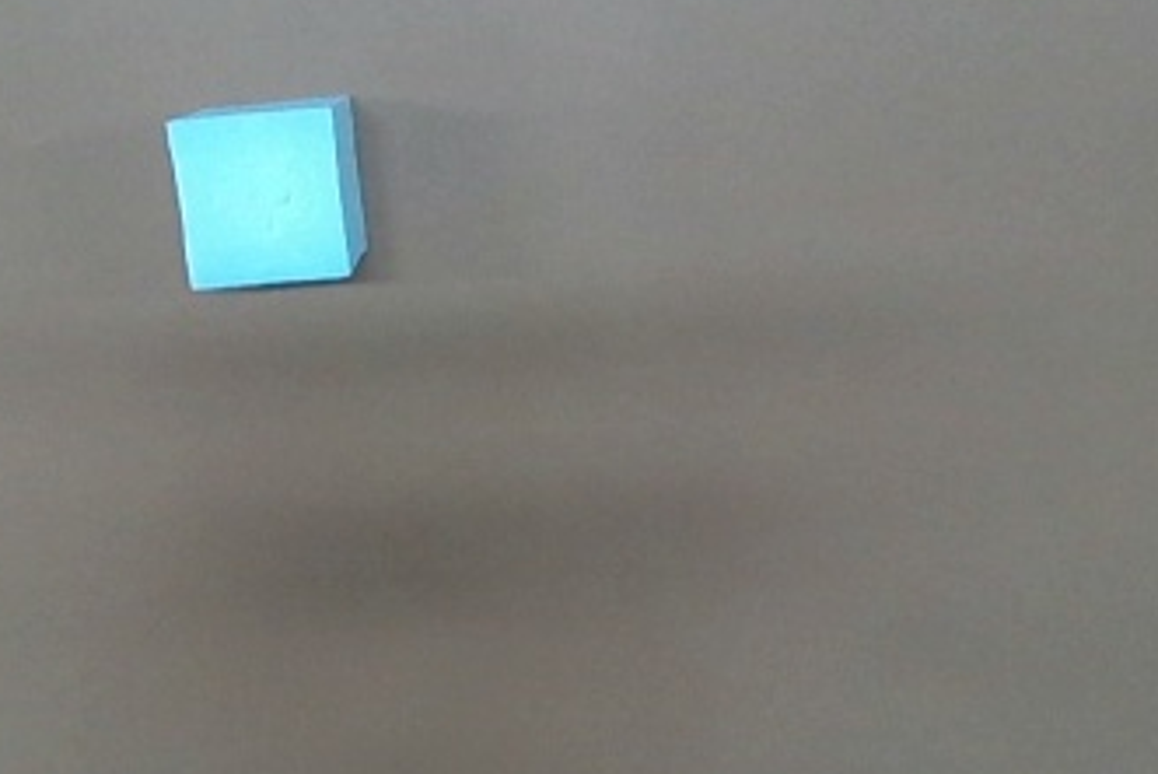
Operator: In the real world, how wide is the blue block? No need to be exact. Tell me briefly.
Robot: The real-world width of the blue block is close to 6 cm.
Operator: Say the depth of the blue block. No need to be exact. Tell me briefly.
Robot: Seen from the camera, the blue block lies at a depth of 48 cm.
